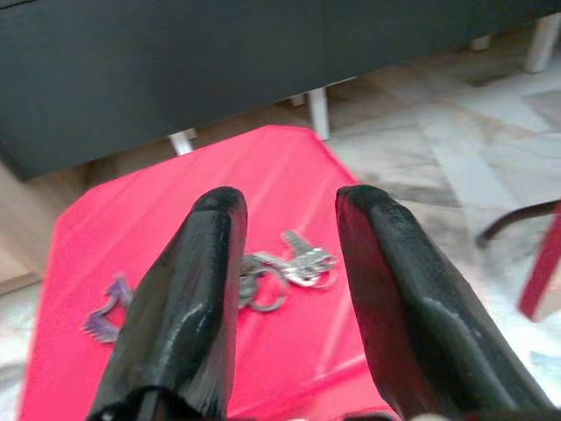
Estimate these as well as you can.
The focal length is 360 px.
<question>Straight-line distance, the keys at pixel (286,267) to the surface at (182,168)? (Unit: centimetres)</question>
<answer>about 18.3 cm</answer>
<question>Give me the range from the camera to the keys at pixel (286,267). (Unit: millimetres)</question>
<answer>about 224 mm</answer>
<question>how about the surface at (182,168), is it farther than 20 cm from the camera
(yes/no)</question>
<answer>yes</answer>
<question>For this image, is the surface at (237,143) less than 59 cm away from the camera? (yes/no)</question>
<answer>yes</answer>
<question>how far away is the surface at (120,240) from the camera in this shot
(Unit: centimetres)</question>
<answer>about 29.4 cm</answer>
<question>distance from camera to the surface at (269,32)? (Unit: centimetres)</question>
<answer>about 77.7 cm</answer>
